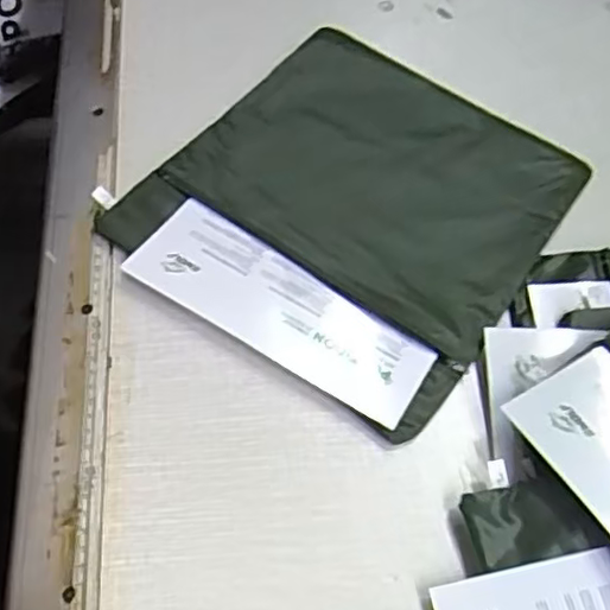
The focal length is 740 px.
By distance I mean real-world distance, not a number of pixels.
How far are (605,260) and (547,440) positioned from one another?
167 millimetres

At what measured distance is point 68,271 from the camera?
50.7cm

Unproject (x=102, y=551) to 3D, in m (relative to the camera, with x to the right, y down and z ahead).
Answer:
(-0.113, 0.137, 0.411)

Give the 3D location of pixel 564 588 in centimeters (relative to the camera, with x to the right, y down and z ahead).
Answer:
(14.0, 15.3, 40.2)

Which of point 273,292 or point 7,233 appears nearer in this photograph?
point 273,292

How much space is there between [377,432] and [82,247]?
0.237 meters

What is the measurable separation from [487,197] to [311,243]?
148 millimetres

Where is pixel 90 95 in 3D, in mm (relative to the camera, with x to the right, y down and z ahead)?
(-173, -170, 600)

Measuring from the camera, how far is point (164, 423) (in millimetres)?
454

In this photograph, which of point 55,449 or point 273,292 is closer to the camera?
point 55,449

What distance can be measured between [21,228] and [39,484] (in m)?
1.046

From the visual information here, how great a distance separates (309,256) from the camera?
1.733 feet

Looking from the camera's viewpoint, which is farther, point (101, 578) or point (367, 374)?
point (367, 374)

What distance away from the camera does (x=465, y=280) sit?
52.9 centimetres

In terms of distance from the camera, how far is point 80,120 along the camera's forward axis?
0.595 meters

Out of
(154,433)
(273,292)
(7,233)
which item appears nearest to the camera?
(154,433)

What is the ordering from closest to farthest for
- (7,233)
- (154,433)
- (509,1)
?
(154,433) → (509,1) → (7,233)

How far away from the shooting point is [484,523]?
425 mm

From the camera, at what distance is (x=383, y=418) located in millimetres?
464

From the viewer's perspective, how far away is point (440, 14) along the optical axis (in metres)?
0.726

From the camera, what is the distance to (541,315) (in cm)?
50.9

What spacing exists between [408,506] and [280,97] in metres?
0.348

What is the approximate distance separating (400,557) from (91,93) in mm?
428
